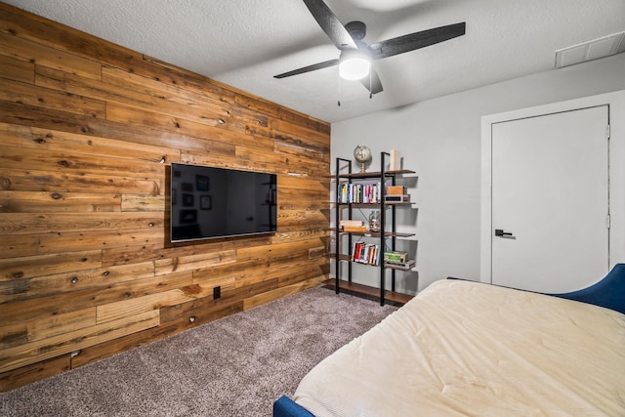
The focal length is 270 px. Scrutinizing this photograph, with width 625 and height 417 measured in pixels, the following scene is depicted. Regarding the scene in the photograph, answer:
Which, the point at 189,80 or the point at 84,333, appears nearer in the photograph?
the point at 84,333

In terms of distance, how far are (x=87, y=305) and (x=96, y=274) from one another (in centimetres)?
23

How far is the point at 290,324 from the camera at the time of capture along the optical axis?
2.75 m

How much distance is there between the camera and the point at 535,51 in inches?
91.0

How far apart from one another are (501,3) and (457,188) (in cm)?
185

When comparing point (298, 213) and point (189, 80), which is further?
point (298, 213)

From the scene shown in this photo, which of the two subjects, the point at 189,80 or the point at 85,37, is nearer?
the point at 85,37

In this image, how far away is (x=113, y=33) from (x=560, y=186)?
4.05 meters

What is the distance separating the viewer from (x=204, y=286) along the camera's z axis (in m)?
2.78

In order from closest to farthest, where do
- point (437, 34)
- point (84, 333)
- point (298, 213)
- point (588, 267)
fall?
point (437, 34) → point (84, 333) → point (588, 267) → point (298, 213)

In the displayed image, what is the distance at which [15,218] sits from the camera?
5.96ft

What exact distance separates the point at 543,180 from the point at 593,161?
372mm

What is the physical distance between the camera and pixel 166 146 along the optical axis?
2498 mm

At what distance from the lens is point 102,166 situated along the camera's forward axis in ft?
7.05

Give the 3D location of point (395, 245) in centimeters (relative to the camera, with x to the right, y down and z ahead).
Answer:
(110, 49, 365)

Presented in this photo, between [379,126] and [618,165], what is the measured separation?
2.36m

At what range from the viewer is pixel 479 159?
9.96 ft

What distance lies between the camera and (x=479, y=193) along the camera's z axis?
119 inches

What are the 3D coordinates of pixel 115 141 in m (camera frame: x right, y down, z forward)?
(-1.59, -0.54, 2.21)

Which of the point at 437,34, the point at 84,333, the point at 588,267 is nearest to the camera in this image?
the point at 437,34

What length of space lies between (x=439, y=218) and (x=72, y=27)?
3826mm

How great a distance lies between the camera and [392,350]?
120 centimetres

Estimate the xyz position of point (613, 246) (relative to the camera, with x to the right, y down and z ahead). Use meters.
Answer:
(2.62, 0.33, 2.38)
